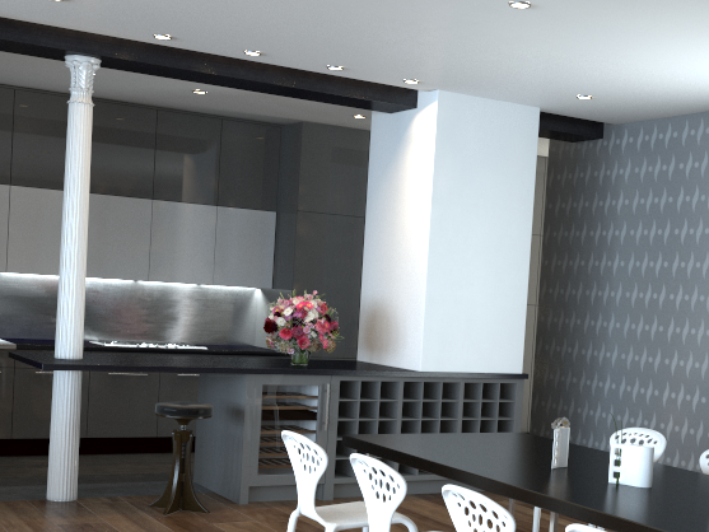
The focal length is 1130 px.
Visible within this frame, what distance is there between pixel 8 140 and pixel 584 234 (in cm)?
483

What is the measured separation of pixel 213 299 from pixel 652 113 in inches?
175

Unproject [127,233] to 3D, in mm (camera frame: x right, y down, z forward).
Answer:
(-1959, -274, 9978)

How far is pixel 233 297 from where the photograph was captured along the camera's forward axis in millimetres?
10833

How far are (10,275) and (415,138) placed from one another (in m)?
3.80

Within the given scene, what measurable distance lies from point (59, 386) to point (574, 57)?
12.8 feet

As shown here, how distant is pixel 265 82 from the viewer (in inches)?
314

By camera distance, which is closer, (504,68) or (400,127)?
(504,68)

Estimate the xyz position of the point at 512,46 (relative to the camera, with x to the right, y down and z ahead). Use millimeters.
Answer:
(935, -1293, 6735)

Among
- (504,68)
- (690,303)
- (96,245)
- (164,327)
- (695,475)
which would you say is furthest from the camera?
(164,327)

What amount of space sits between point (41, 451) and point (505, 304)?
394 cm

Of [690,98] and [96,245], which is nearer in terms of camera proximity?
[690,98]

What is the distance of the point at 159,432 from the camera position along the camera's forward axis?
31.8 feet

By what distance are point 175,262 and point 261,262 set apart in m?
0.83

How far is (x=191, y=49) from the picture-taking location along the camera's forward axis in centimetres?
752

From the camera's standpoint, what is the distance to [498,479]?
477 centimetres

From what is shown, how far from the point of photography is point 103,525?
267 inches

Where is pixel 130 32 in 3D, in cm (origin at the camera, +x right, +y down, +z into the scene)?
(-137, -143, 716)

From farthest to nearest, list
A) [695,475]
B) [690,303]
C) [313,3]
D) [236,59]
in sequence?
[690,303], [236,59], [313,3], [695,475]

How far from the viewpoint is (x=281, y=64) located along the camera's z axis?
780cm

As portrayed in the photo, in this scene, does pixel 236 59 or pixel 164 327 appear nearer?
pixel 236 59

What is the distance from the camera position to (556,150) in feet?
32.6

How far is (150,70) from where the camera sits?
783 cm
